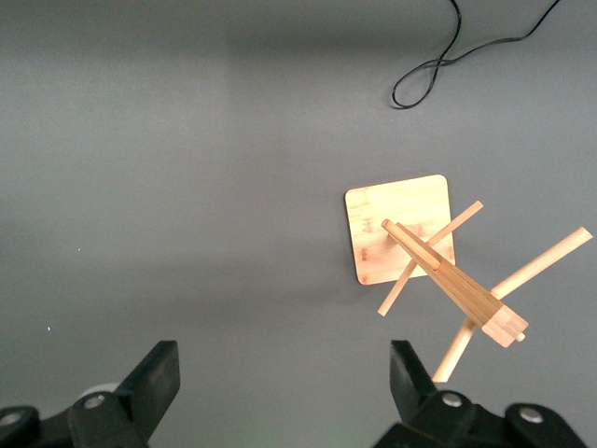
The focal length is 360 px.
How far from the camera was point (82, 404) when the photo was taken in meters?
0.106

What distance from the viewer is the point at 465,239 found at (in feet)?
1.944

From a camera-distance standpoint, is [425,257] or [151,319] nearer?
[425,257]

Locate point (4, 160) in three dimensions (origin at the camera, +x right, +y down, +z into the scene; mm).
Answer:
(-483, -106, 582)

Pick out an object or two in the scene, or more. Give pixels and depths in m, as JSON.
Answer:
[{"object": "rack", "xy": [448, 276], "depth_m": 0.337}]

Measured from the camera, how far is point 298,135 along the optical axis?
567mm

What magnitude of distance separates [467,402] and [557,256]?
208 mm

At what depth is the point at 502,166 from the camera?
57.0 cm

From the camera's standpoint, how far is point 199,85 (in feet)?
1.824

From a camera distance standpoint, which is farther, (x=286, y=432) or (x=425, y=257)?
(x=286, y=432)

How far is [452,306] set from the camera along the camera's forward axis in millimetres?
614

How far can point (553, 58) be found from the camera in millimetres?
540

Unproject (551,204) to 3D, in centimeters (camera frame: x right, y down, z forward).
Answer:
(40.6, -3.3, 57.9)

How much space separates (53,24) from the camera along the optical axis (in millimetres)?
544

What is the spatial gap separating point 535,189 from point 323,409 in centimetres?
52.4

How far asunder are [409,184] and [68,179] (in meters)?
0.552

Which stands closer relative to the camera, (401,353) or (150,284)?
(401,353)

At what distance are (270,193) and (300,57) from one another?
0.213m
